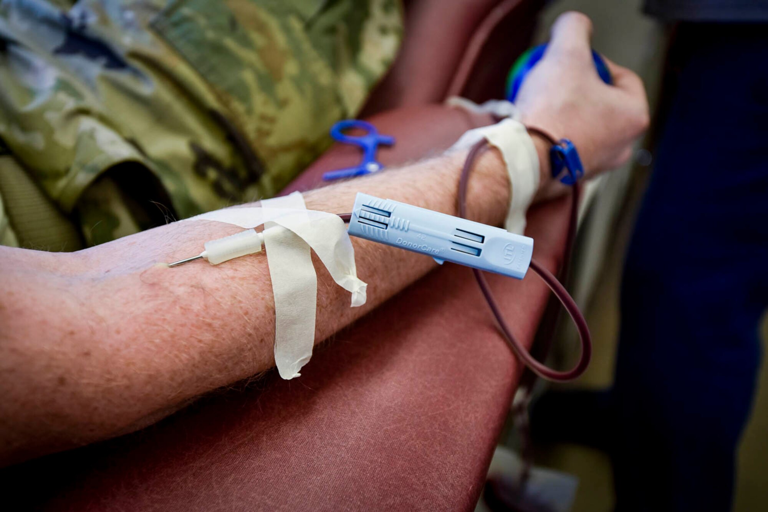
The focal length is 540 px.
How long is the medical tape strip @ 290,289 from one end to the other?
97 millimeters
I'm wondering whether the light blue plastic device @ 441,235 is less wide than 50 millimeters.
yes
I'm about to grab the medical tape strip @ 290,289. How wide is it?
24 millimeters
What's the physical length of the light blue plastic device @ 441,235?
98 millimeters
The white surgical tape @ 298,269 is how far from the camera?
293 millimeters
